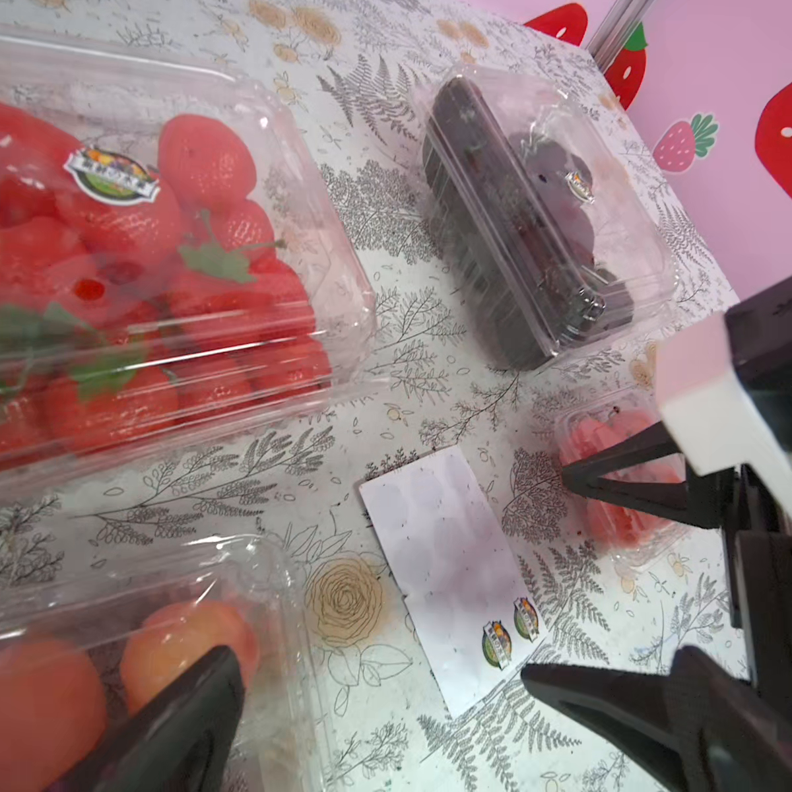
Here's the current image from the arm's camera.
Q1. In a top-bottom mirrored copy of this photo, which side shows the strawberry box at pixel column 108, row 295, left or right?
A1. left

Q2. If x were measured rightward from the left edge, which of the strawberry box at pixel column 108, row 295 and the image centre would have the higher x, the object or the centre?
A2. the centre

